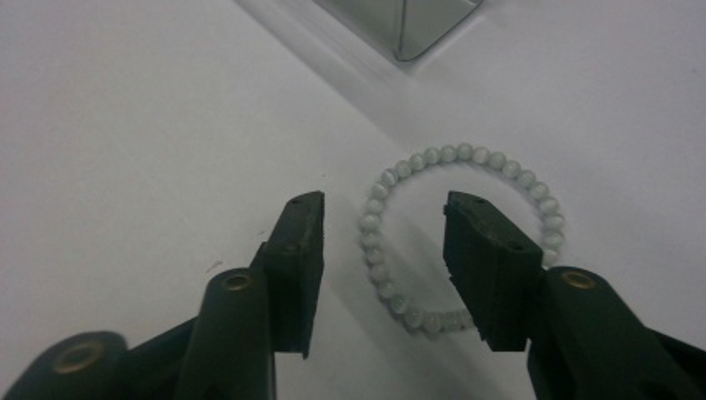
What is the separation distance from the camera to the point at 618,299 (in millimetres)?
61

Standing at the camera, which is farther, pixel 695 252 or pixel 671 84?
pixel 671 84

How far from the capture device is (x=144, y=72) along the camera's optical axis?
6.04 inches

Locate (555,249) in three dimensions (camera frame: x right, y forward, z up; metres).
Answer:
(0.066, 0.116, -0.016)

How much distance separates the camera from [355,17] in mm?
149

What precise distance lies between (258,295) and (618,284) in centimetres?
11.2

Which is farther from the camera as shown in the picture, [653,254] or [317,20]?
[317,20]

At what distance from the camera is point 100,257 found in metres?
0.127

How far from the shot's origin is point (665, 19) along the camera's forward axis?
0.144 meters

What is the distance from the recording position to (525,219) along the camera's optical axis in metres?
0.121

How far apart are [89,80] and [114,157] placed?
42 millimetres

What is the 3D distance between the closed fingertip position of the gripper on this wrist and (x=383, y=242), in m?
0.011

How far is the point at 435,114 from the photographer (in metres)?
0.136

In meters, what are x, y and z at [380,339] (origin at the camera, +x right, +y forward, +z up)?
(0.009, 0.111, -0.043)

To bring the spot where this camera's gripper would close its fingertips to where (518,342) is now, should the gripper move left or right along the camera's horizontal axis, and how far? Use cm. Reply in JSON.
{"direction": "right", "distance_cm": 2.5}

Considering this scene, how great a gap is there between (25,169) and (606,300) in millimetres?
192

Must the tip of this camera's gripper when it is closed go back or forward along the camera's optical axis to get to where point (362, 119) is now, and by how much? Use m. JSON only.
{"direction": "forward", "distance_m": 0.025}

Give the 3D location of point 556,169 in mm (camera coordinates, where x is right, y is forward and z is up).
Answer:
(72, 126, 11)

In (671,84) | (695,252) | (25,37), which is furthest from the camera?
(25,37)

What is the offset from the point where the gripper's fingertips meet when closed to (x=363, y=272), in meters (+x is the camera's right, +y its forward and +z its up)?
(-0.005, 0.006, -0.015)

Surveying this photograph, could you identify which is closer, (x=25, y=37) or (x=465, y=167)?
(x=465, y=167)

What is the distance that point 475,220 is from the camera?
8.3 centimetres

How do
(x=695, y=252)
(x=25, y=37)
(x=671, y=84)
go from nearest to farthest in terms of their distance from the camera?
(x=695, y=252) → (x=671, y=84) → (x=25, y=37)

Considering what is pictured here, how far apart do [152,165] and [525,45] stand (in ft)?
0.505

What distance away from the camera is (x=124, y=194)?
135mm

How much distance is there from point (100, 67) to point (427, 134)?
143 mm

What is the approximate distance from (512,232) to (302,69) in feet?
0.354
